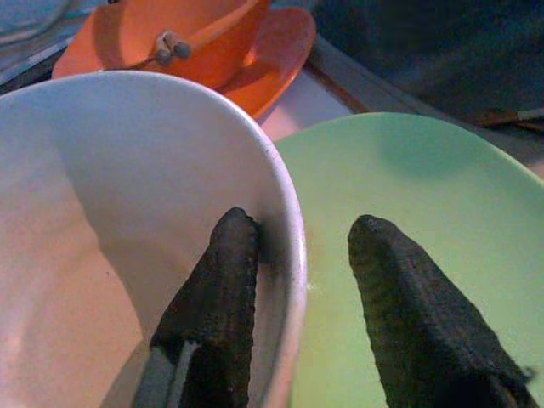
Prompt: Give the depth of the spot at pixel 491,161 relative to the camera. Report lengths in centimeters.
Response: 14.2 centimeters

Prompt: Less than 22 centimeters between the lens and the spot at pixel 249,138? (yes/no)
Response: yes

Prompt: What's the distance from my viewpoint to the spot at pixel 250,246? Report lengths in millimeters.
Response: 81 millimeters

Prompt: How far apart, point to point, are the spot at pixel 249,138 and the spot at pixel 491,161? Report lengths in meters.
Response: 0.107 meters

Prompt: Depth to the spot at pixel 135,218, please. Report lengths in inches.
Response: 5.6 inches

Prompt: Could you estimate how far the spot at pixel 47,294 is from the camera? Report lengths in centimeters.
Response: 13.0 centimeters

